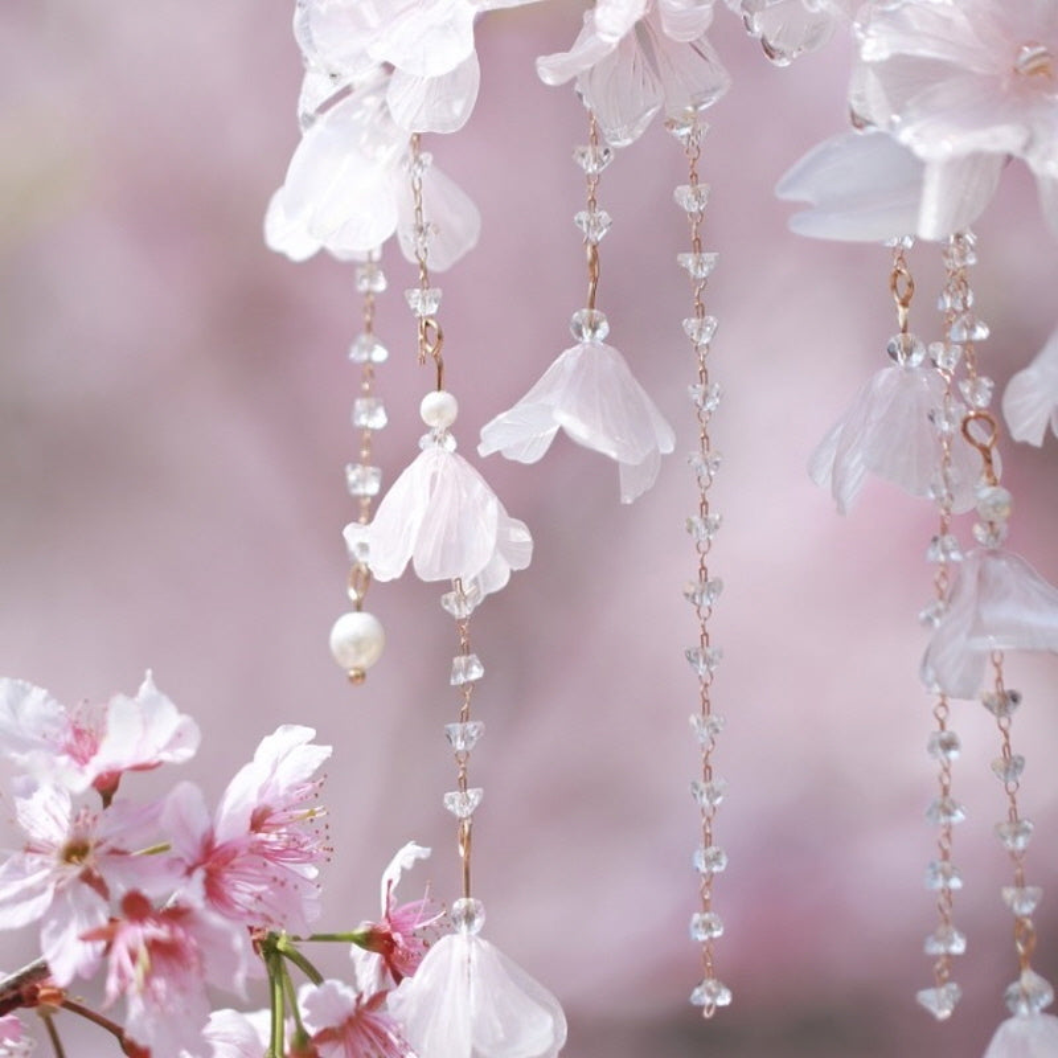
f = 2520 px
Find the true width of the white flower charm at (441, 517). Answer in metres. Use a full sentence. The estimated width of the white flower charm at (441, 517) is 0.020 m.
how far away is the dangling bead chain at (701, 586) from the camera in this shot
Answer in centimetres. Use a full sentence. The estimated depth of the dangling bead chain at (701, 586) from the camera is 25.5 cm.
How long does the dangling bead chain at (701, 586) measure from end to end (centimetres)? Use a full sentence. In real life, the dangling bead chain at (701, 586) is about 9.1 cm long.
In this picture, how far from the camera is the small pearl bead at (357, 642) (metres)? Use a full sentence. Looking through the camera, the small pearl bead at (357, 642) is about 0.264 m away.
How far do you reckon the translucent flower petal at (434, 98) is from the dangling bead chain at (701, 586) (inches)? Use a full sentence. The Euclidean distance from the translucent flower petal at (434, 98) to the dangling bead chain at (701, 586) measures 2.2 in.
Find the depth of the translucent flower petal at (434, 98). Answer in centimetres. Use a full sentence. The distance between the lens and the translucent flower petal at (434, 98) is 24.0 cm.
